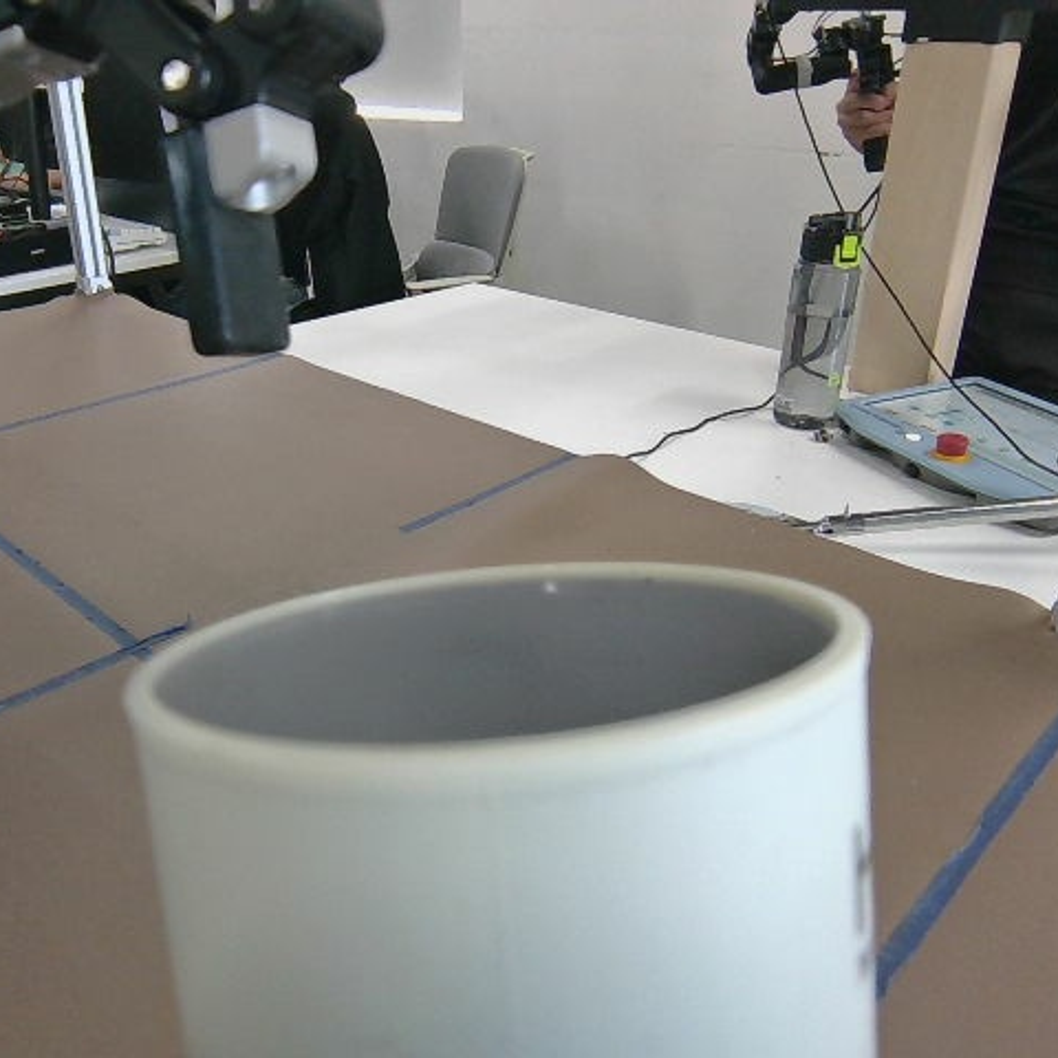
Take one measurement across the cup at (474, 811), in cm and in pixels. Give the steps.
True span ≈ 9.0 cm
Edges: (150, 811), (867, 811)
Span in the image = 867 - 150 = 717 px
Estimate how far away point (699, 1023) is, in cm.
11.3
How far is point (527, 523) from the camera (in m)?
0.729
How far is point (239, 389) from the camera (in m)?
1.007
